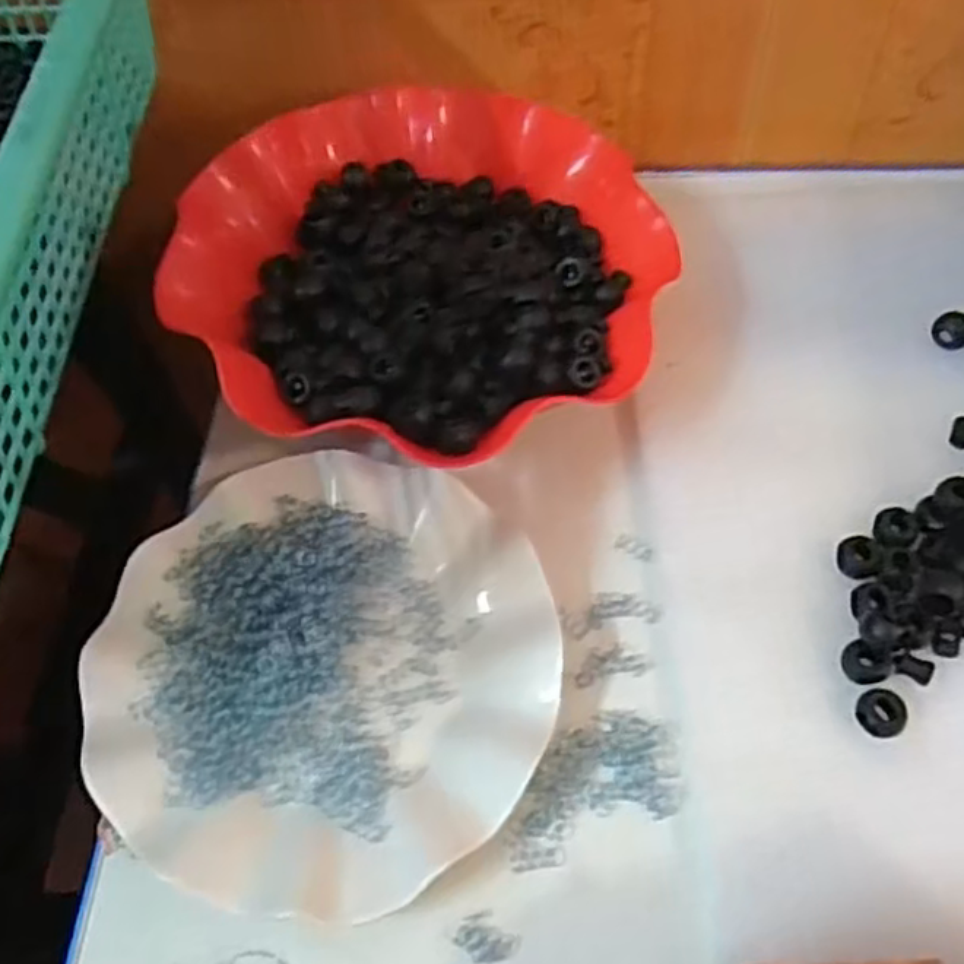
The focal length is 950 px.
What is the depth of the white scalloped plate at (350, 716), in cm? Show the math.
Opposite edges: (78, 686), (561, 686)
True size ≈ 19.1 cm
Size in pixels = 561 - 78 = 483 px
Distance = focal length × true size / size in pixels = 950 × 19.1 / 483 = 37.6 cm
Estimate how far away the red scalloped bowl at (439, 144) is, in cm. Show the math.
Opposite edges: (154, 276), (678, 276)
True size ≈ 24.5 cm
Size in pixels = 678 - 154 = 524 px
Distance = focal length × true size / size in pixels = 950 × 24.5 / 524 = 44.4 cm
